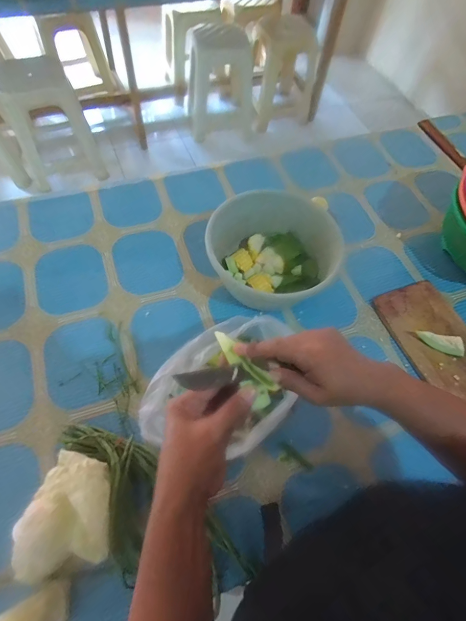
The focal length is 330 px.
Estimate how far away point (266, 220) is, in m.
0.583
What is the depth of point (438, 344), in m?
0.595
